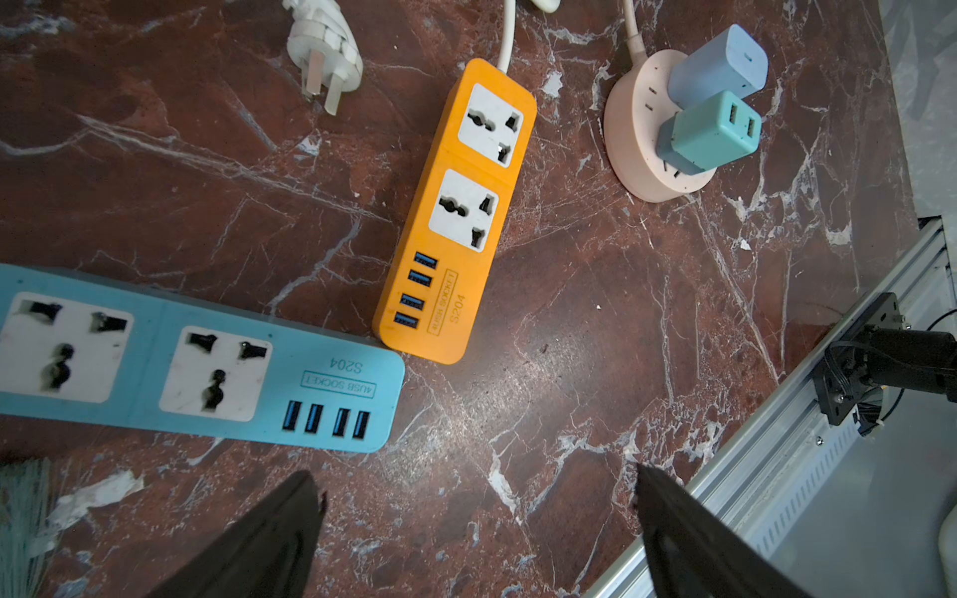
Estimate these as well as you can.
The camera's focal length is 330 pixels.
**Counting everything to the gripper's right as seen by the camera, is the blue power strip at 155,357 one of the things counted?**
no

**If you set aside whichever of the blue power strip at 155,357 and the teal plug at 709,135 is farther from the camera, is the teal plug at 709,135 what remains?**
no

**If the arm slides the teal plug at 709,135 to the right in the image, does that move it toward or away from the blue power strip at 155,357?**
away from

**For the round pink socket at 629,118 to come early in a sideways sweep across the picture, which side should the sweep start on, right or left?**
right

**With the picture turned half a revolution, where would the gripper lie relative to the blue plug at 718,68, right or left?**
right

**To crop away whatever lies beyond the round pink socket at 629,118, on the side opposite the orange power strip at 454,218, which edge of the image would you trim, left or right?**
right

